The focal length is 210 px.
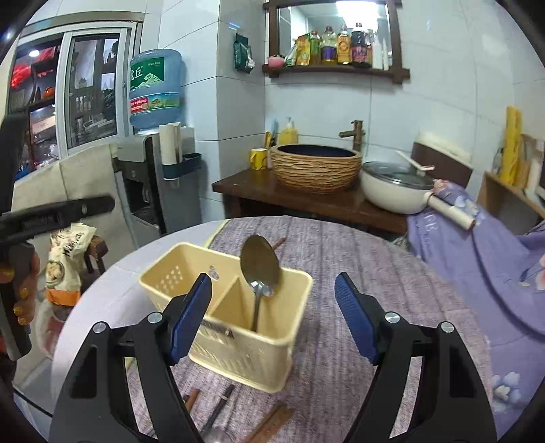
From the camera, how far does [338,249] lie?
0.45m

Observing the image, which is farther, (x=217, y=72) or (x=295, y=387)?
(x=217, y=72)

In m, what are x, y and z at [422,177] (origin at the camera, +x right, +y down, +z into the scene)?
(0.525, -0.148, 0.583)

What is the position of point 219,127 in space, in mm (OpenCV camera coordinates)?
(-234, -406, 844)

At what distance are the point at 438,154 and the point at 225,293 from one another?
0.85m

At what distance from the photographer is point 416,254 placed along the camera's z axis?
1.730 feet

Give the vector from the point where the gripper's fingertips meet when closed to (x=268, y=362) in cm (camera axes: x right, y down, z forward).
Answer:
(-0.4, 7.4, 0.7)

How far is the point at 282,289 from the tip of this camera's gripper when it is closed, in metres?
0.06

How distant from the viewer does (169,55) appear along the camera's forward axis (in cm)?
62.6

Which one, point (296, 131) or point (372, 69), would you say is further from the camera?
point (296, 131)

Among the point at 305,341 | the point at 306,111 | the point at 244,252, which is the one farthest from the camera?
the point at 306,111

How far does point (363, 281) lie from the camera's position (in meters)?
0.36

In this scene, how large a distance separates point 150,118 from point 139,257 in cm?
66.3

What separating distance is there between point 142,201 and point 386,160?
4.115 feet

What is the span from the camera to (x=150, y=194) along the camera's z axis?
0.81 m

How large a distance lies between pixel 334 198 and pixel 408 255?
1.173ft

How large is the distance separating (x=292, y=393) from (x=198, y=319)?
197 millimetres

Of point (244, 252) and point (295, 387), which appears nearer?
point (244, 252)

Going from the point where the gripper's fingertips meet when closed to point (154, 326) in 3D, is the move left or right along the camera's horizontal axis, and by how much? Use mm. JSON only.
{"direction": "left", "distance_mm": 48}

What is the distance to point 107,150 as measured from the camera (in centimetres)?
78.5

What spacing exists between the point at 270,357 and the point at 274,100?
3.966 ft

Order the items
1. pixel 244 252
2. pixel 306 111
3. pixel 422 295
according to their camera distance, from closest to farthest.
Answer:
1. pixel 244 252
2. pixel 422 295
3. pixel 306 111

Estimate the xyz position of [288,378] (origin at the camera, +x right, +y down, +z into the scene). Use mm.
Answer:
(20, 198, 206)

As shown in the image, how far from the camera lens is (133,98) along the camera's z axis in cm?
66.6

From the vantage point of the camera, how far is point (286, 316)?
0.631 feet

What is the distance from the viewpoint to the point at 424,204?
0.54 metres

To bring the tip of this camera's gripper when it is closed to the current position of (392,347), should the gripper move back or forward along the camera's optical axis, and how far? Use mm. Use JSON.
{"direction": "back", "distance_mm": 74}
